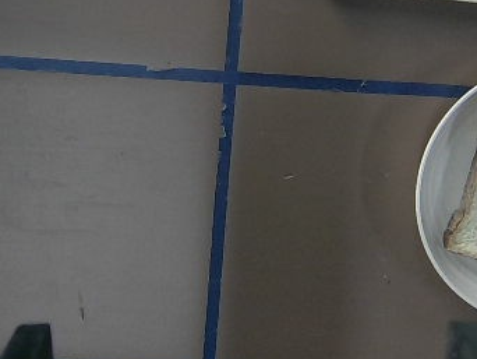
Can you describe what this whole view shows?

The camera looks down at a flat grey-brown surface with strips of blue tape crossing on it. At the right edge is part of a round white dish holding a piece of bread. Dark gripper tips show in the bottom corners.

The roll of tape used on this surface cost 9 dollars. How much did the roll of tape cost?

9 dollars.

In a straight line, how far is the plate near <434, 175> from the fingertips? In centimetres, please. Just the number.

36.4

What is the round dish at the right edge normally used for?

It is normally used for holding or serving food.

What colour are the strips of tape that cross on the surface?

Dark blue.

